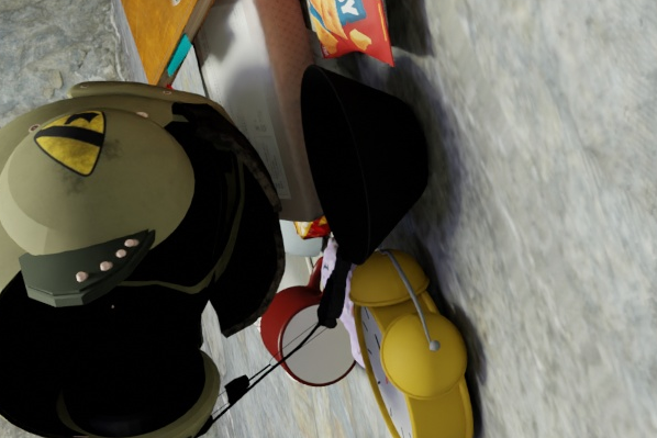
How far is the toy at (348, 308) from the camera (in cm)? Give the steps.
Opposite edges: (329, 238), (362, 367)
True size ≈ 10.3 cm
Size in pixels = √((362 - 329)² + (367 - 238)²) = 133 px
Focal length ≈ 1010 px
Depth = focal length × true size / size in pixels = 1010 × 10.3 / 133 = 78.2 cm
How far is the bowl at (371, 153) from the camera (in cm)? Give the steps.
Opposite edges: (313, 65), (360, 264)
True size ≈ 12.4 cm
Size in pixels = √((360 - 313)² + (264 - 65)²) = 204 px
Depth = focal length × true size / size in pixels = 1010 × 12.4 / 204 = 61.4 cm
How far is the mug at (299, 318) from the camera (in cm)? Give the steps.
Opposite edges: (286, 288), (324, 387)
True size ≈ 9.3 cm
Size in pixels = √((324 - 286)² + (387 - 288)²) = 106 px
Depth = focal length × true size / size in pixels = 1010 × 9.3 / 106 = 88.6 cm
